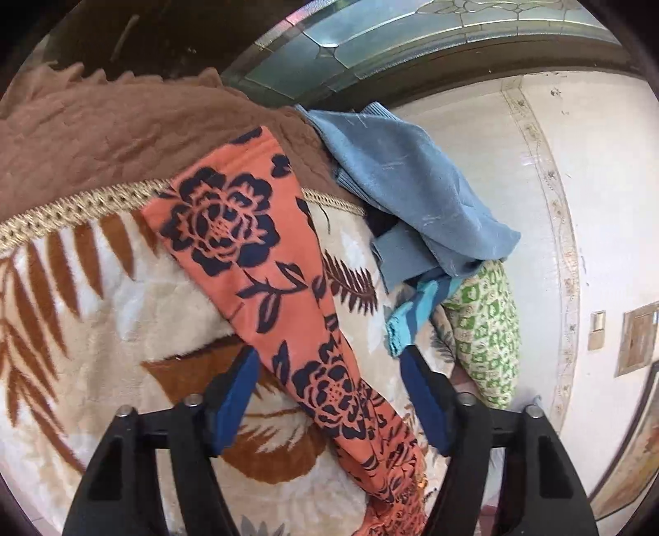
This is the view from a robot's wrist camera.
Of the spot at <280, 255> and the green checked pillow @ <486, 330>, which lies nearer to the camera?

spot at <280, 255>

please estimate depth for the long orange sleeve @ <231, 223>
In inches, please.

5.6

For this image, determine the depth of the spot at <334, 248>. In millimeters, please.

264

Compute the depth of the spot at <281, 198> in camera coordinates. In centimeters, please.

16.3

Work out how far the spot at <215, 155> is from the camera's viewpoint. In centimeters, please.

13.2

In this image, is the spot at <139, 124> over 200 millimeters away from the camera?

no

